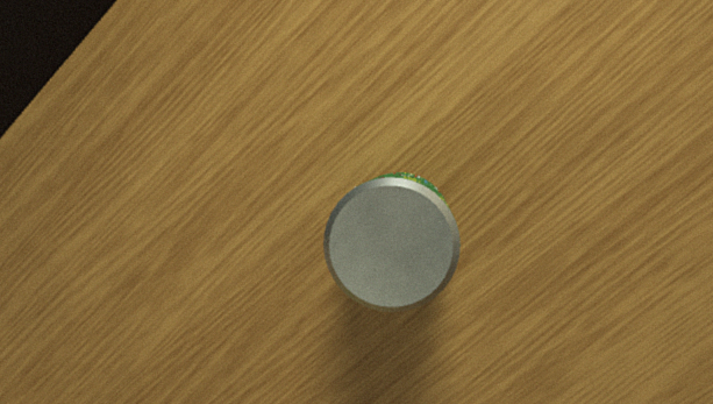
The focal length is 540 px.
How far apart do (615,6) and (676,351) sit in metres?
0.24

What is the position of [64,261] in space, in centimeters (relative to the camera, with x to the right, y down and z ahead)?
(-24.4, 5.0, 43.6)

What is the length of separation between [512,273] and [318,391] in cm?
17.4

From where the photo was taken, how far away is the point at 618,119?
1.237ft

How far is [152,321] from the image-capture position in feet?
1.41

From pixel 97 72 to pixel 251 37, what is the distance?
0.422 ft

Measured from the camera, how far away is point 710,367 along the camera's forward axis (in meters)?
0.38

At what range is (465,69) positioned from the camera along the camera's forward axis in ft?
1.27

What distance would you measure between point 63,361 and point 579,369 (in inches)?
16.33

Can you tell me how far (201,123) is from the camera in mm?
412

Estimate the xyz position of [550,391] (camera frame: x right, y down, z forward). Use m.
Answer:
(0.141, 0.138, 0.397)

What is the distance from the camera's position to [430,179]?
395 millimetres

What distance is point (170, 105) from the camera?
414 millimetres

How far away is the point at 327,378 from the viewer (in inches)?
16.40

